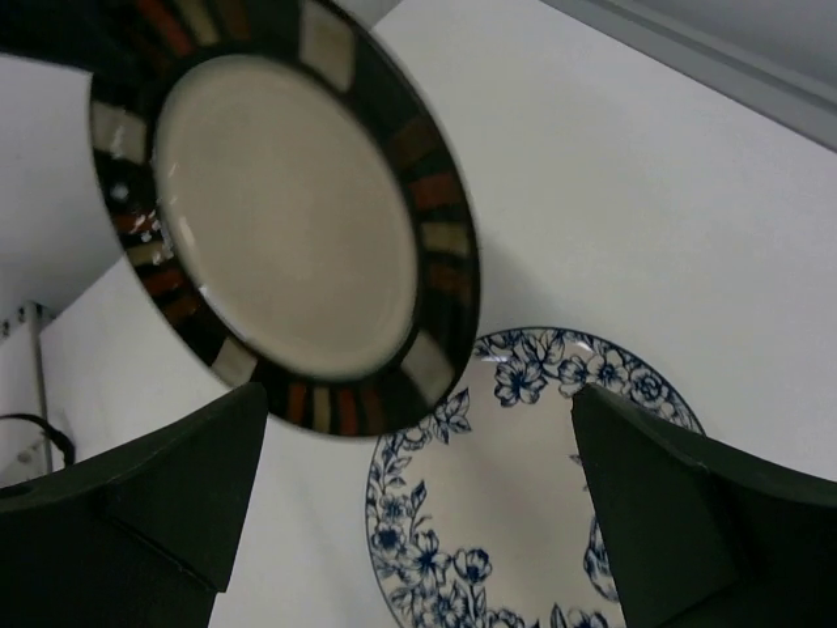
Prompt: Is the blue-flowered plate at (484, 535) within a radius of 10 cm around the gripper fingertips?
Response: no

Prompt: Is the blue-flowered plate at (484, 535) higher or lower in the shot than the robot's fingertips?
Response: lower

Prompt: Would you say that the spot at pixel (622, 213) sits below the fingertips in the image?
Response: no

